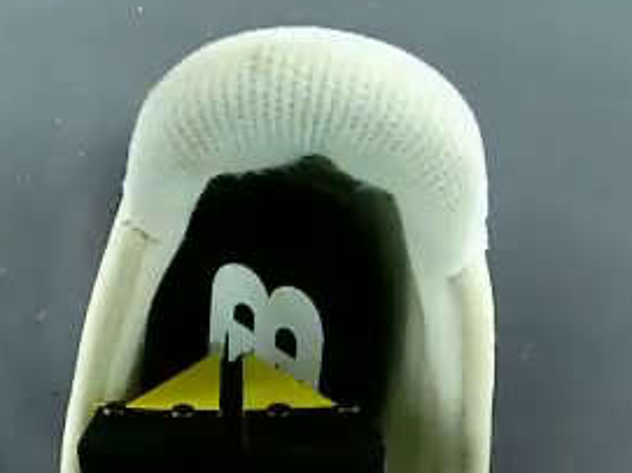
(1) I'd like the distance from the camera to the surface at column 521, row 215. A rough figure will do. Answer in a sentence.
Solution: The camera depth at the surface at column 521, row 215 is 17 cm.
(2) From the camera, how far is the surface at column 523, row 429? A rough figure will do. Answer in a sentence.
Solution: The range from the camera to the surface at column 523, row 429 is 17 cm.
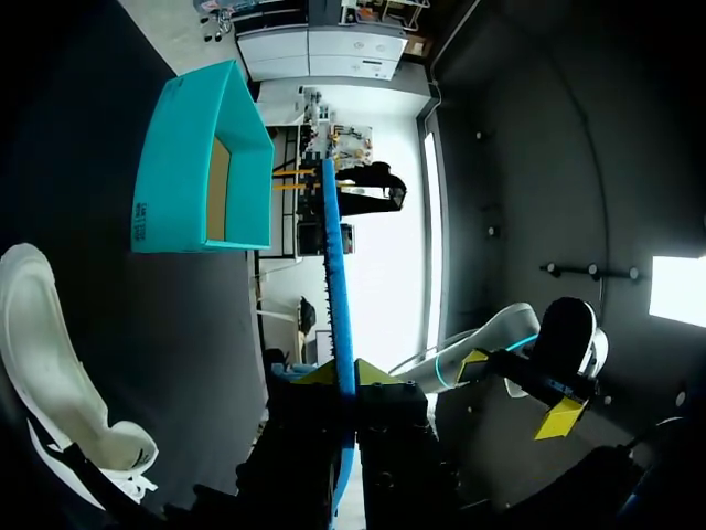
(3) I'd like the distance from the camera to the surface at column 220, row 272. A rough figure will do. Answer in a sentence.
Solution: The camera depth at the surface at column 220, row 272 is 55 cm.
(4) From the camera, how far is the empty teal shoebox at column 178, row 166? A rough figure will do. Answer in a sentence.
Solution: The range from the camera to the empty teal shoebox at column 178, row 166 is 22 cm.
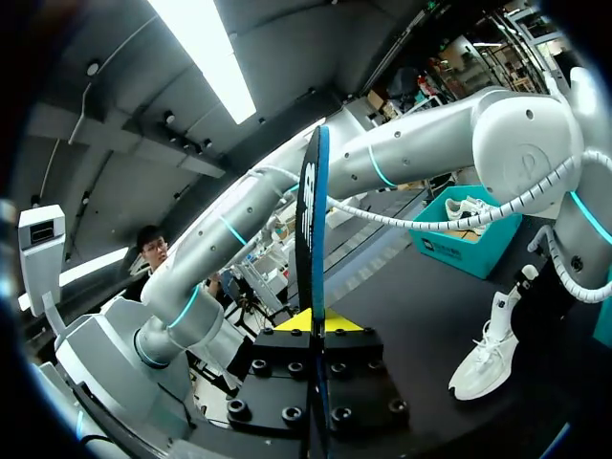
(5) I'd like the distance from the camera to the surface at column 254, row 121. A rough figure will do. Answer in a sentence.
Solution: The camera depth at the surface at column 254, row 121 is 394 cm.
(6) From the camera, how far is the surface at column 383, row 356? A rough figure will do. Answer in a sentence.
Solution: The range from the camera to the surface at column 383, row 356 is 48 cm.
